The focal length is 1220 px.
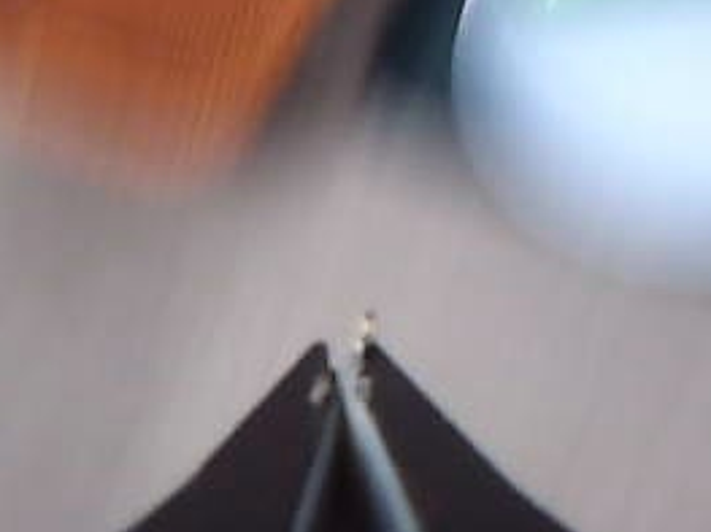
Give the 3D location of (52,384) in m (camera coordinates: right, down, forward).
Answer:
(-0.118, 0.046, 0.483)

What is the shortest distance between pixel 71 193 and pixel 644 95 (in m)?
0.241

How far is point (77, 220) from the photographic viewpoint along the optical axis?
0.513m

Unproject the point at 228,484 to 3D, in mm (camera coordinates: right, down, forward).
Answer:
(-10, 17, 98)

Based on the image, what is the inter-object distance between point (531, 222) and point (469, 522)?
37.4 centimetres

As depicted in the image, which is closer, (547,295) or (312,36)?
(547,295)

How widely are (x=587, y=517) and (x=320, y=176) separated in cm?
16.9

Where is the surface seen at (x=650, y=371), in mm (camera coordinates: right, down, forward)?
(101, 36, 427)

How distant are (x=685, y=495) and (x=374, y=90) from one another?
20.0cm

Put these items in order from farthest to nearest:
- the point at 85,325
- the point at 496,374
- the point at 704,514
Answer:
the point at 85,325
the point at 496,374
the point at 704,514

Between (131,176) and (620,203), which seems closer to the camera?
(620,203)

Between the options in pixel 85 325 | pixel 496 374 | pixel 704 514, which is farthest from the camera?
pixel 85 325

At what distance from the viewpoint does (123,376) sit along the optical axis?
476 mm

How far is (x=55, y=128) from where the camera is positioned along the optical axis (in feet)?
1.764

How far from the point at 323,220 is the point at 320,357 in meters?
0.357

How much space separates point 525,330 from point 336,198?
3.75 inches

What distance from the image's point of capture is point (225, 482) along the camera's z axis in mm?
99

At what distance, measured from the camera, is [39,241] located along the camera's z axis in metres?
0.513

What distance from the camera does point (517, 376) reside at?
0.438 metres

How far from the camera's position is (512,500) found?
9.7 cm

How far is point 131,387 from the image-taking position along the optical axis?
0.474 meters

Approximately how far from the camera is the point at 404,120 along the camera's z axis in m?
0.491

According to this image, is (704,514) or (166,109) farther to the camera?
(166,109)
